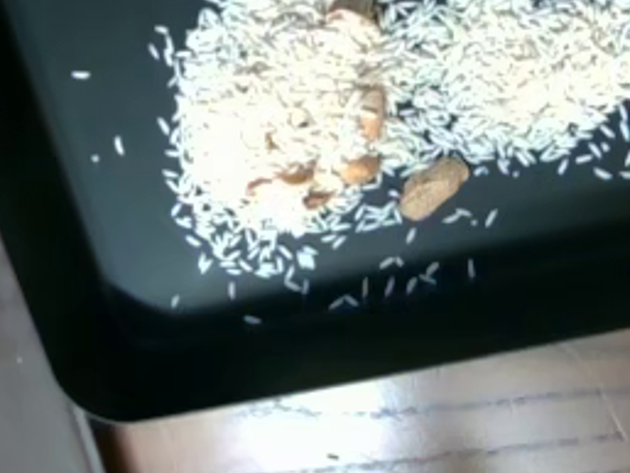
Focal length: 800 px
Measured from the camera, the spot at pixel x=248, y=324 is 0.31 m away.
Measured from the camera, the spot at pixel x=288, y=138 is 0.28 m away.
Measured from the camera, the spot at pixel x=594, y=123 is 0.27 m away.
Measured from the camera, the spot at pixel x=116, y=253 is 0.30 m away.
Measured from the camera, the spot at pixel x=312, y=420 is 0.32 m away.
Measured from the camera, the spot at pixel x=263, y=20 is 0.27 m away.
